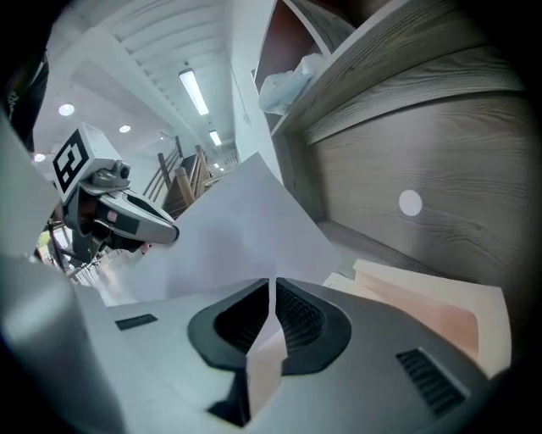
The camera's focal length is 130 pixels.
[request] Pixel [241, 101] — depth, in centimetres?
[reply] 115.1 centimetres.
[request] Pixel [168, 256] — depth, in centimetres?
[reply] 13.8 centimetres.
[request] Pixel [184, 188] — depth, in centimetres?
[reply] 200.2 centimetres.
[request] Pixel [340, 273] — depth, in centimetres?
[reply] 21.8 centimetres.
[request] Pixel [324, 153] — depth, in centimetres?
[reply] 35.0 centimetres.
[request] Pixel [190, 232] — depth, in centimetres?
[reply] 14.7 centimetres.
